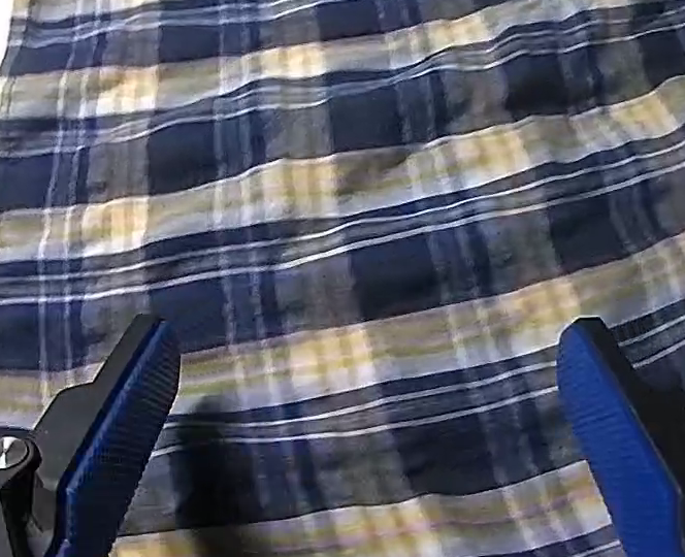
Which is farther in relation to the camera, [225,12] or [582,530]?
[225,12]

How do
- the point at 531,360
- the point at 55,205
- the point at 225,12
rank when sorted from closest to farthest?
1. the point at 531,360
2. the point at 55,205
3. the point at 225,12

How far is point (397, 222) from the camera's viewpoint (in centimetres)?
14.6

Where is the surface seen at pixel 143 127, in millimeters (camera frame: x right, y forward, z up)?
(-54, 161, 39)

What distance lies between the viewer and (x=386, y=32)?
168 millimetres

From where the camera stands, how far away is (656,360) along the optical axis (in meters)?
0.13

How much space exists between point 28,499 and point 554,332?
109mm

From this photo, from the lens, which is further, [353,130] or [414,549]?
[353,130]

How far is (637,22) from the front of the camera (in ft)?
0.54

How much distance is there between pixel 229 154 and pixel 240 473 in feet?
0.26

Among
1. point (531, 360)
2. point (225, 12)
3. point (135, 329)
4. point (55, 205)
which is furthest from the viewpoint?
point (225, 12)

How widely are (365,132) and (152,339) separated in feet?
0.26

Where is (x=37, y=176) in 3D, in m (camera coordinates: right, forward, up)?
(-0.084, 0.156, 0.025)

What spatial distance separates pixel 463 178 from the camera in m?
0.15

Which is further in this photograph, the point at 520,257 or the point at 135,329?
the point at 520,257

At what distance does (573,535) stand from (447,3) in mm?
147

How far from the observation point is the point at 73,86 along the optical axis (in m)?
0.17

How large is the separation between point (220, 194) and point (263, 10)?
63 mm

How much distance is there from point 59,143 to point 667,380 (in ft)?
0.55

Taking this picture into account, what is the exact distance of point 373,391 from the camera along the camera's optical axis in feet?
0.43

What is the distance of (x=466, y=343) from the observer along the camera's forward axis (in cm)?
13.5

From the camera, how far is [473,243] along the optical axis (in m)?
0.14

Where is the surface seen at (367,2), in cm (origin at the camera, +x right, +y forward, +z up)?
(0.7, 17.3, 8.1)
